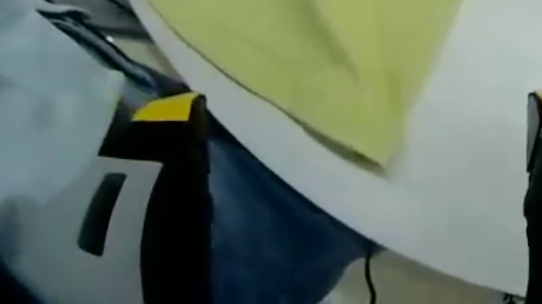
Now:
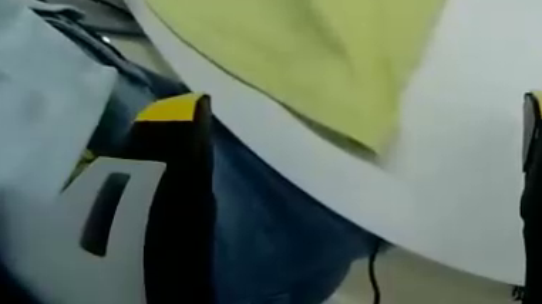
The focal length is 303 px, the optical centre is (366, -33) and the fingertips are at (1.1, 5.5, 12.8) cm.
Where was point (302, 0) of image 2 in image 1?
[308, 8]
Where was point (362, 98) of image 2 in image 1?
[367, 110]
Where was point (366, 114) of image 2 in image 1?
[371, 126]
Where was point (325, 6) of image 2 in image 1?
[331, 15]
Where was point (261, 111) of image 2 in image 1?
[265, 119]
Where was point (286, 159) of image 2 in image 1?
[289, 166]
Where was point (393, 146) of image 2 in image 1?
[398, 158]
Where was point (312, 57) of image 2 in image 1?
[317, 66]
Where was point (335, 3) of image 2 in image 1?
[342, 14]
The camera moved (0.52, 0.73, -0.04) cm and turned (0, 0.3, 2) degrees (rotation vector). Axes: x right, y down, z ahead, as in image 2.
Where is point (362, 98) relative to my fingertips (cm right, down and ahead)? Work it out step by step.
Same point in image 1: (367, 110)
Lens distortion: too large to triangulate
Estimated depth: about 14.7 cm
Right of the camera: about -0.2 cm
Down from the camera: about 6.9 cm
From the fingertips = (right, down, depth) - fingertips = (-0.2, 6.9, 14.7) - (1.1, 5.5, 12.8) = (-1.3, 1.4, 1.9) cm
Between the fingers? no
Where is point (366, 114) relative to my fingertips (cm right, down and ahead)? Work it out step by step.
Same point in image 1: (371, 126)
Lens distortion: too large to triangulate
Estimated depth: about 14.0 cm
Right of the camera: about 0.0 cm
Down from the camera: about 7.5 cm
From the fingertips = (right, down, depth) - fingertips = (0.0, 7.5, 14.0) - (1.1, 5.5, 12.8) = (-1.1, 2.0, 1.2) cm
Between the fingers? no
